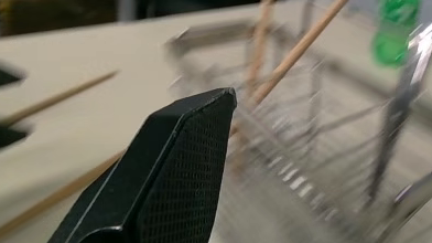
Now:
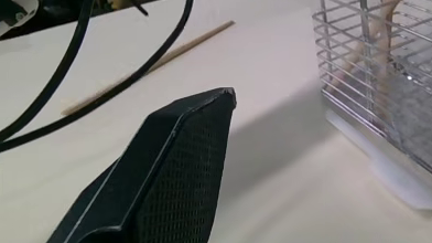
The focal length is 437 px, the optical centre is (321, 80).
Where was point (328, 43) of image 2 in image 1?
hidden
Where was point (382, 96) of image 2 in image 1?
[234, 194]
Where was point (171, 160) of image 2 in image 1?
on the gripper
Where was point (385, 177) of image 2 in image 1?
out of view
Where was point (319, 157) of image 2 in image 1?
out of view
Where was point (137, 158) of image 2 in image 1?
on the gripper
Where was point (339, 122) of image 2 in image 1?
hidden
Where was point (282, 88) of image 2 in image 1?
hidden
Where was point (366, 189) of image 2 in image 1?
out of view
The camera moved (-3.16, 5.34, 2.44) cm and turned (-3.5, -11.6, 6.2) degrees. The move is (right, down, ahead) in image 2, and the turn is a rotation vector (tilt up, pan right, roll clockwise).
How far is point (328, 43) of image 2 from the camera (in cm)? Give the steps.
Same point in image 1: hidden, so can't triangulate
Estimated depth ≈ 32.3 cm
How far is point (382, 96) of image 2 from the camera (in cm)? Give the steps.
Same point in image 1: (234, 194)
Lens distortion: small
Without the rotation = (234, 194) rotated by (3.5, 11.6, -6.2) degrees = (335, 168)
Shift in y = 168 - 96 = 72 px
Pixels from centre = 168 - 80 = 88 px
Depth = (focal length * move down - pixels from centre * move ahead) / shift = (437 * 5.34 - 88 * 2.44) / 72 = (2333.58 - 214.72) / 72 = 2118.86 / 72 = 29.4 cm
